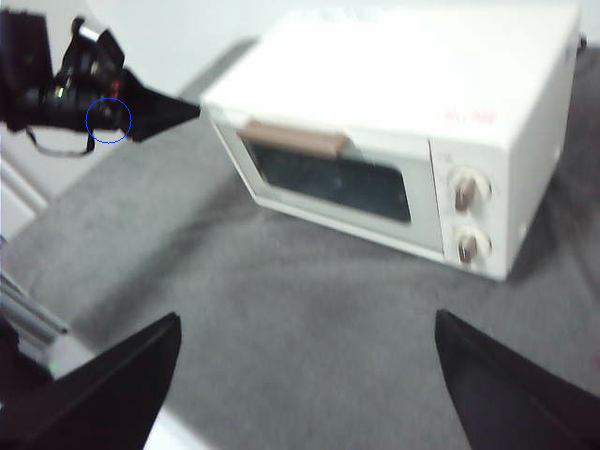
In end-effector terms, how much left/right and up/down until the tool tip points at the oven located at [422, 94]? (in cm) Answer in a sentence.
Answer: Move the gripper 10.5 cm to the right and 4.2 cm up.
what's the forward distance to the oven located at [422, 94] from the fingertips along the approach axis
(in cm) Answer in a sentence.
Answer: That'd be 30.2 cm.
